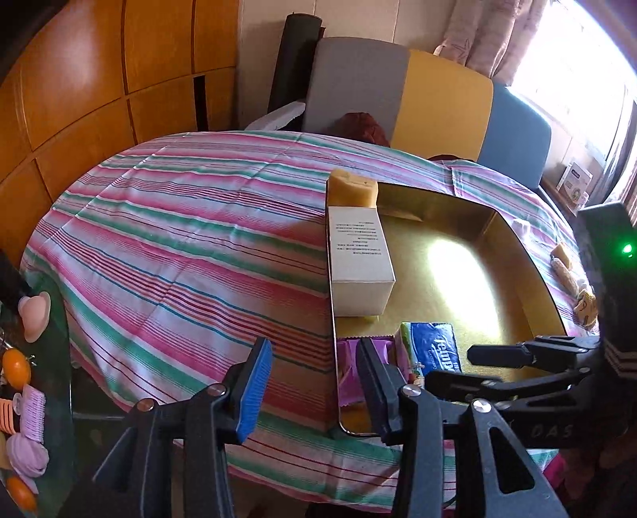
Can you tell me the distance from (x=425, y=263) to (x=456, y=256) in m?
0.061

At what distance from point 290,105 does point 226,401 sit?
1022 millimetres

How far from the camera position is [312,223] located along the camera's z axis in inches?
11.99

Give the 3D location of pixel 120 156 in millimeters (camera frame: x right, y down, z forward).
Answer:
(-537, -338, 457)

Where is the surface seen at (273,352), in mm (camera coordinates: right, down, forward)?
(-33, 62, 197)

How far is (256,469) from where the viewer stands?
0.452 ft

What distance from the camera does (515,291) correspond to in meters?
0.253

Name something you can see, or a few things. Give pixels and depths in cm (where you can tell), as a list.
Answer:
- yellow sponge (352, 191): 24.6 cm
- gold tray (513, 238): 25.9 cm
- purple packet (350, 371)
- blue tissue pack (433, 346): 17.5 cm
- striped tablecloth (178, 222): 29.3 cm
- white carton (358, 259): 19.5 cm

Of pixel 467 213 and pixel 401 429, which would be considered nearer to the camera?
pixel 401 429

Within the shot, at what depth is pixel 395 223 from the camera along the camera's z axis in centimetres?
31.8

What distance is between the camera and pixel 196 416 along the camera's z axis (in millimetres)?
61

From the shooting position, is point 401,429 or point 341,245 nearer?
point 401,429

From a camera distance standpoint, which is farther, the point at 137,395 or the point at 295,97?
the point at 295,97

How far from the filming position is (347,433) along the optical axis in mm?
114

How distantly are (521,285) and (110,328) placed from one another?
19.54 inches

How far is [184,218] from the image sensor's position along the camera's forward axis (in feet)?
0.984

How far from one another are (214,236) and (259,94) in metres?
1.238

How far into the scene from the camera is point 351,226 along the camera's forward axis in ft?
0.719
